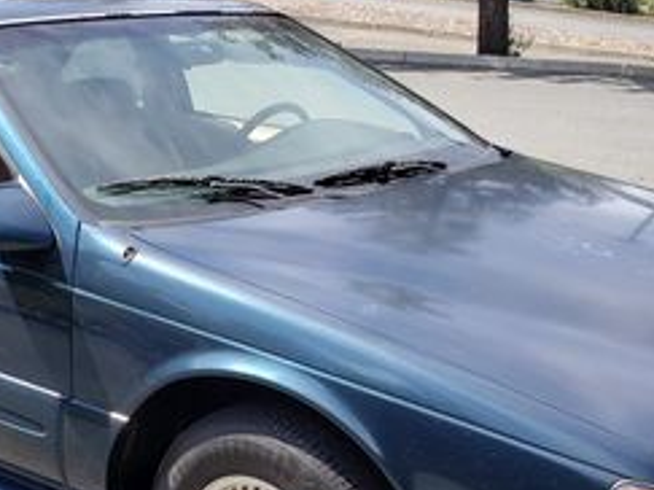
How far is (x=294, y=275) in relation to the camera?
9.19ft

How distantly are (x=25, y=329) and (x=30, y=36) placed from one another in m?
0.89

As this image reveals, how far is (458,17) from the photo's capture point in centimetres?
2807

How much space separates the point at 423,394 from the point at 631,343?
1.56 feet

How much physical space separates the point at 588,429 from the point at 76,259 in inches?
49.3

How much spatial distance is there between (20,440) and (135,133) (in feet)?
2.77

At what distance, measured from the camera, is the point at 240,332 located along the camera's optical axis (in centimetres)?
271

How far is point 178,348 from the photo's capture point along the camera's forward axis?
281 cm

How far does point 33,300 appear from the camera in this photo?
3.07m

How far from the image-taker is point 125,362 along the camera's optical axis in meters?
2.90

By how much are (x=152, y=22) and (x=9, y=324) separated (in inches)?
45.5

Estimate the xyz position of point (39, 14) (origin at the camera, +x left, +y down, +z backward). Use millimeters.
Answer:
(803, -638, -3667)

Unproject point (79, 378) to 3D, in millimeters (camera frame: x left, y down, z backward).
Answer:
(576, 309, -3000)

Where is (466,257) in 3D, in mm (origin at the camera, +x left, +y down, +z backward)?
(-317, 30, -2998)

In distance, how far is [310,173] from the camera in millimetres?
3509

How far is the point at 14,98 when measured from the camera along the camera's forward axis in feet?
10.8

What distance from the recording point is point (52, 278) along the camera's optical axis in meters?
3.03

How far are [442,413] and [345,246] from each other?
64 cm
